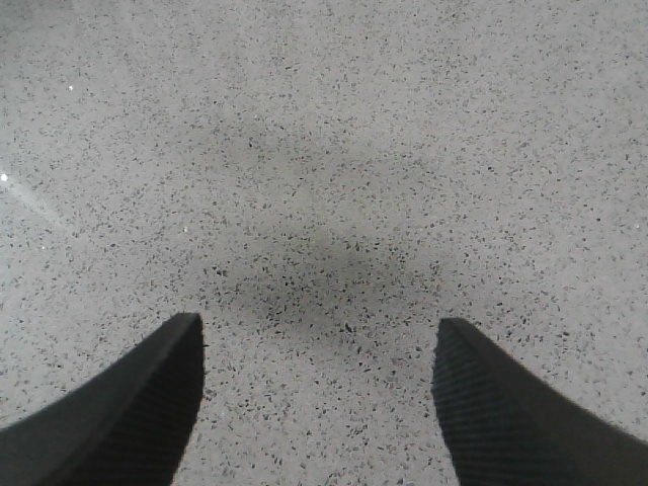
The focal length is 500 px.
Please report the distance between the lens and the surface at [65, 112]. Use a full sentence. Along the camera's viewing axis, the surface at [65, 112] is 36.5 cm out.
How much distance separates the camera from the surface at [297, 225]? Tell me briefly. The surface at [297, 225] is at a depth of 31.5 cm.
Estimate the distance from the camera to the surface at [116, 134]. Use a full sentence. The camera's distance to the surface at [116, 134] comes out to 35.3 cm.
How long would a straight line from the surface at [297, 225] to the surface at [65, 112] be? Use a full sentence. The surface at [297, 225] and the surface at [65, 112] are 19.5 cm apart.
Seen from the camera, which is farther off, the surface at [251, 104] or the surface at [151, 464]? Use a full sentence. Of the pair the surface at [251, 104] and the surface at [151, 464], the one farther out is the surface at [251, 104].
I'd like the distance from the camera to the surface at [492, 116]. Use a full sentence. Along the camera's viewing axis, the surface at [492, 116] is 33.7 cm out.
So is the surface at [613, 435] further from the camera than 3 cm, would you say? Yes.
